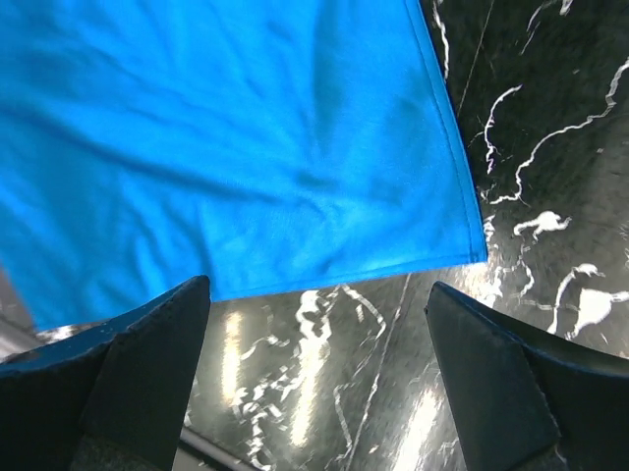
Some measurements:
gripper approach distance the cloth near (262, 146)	11.3 cm
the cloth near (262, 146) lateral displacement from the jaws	Left by 3.2 cm
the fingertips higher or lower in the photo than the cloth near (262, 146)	Lower
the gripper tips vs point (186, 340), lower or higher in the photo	Higher
